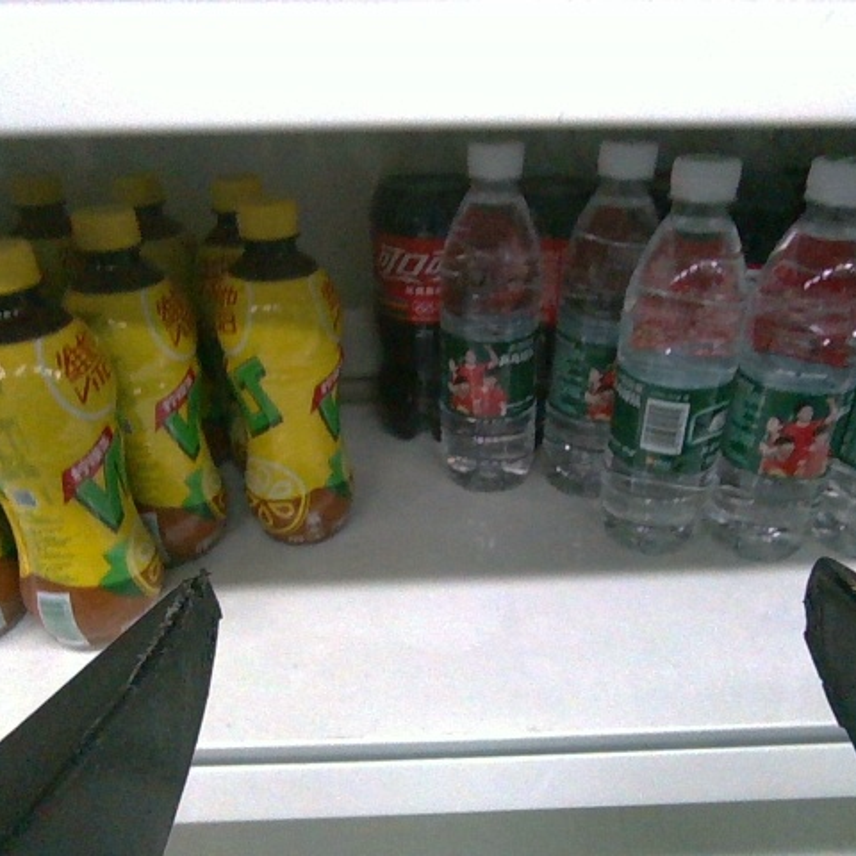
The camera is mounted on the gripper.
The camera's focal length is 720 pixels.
What gripper opening do I need for the bottle at (682,321)?
1: 1.6 inches
2: 2.4 inches
3: 3.6 inches
2
Compute the depth of the bottle at (682,321) in camera coordinates.
1: 14.3 inches
2: 8.7 inches
3: 5.2 inches
1
How long does the bottle at (682,321) measure from end to end?
1: 8.8 inches
2: 2.1 inches
3: 4.3 inches
1
